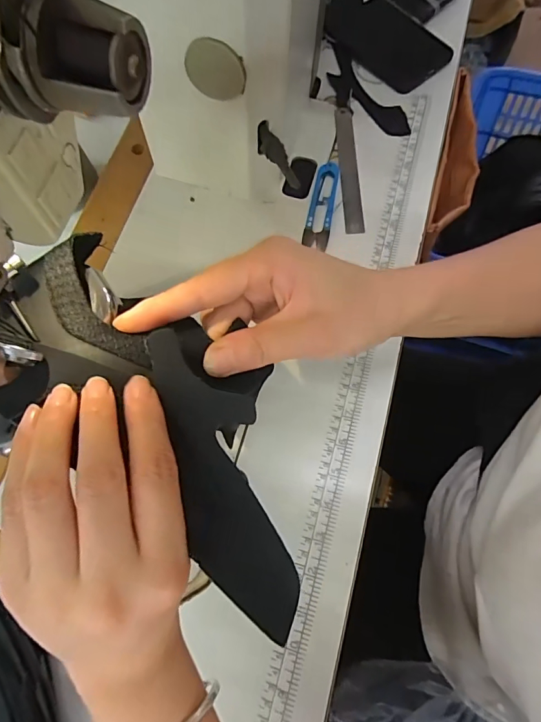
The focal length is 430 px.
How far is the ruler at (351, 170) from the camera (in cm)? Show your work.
Opposite edges: (342, 107), (355, 234)
True size ≈ 13.6 cm
Size in the image = √((355 - 342)² + (234 - 107)²) = 128 px
Depth = focal length · true size / size in the image = 430 · 13.6 / 128 = 45.7 cm
